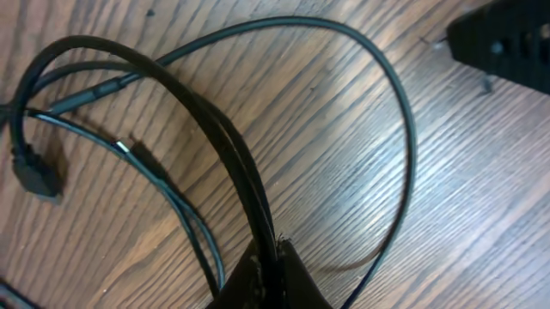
- Please report the distance between the fingertips and the small plug near [39, 178]. Answer in mm. A rough figure will do. Digits only.
= 146
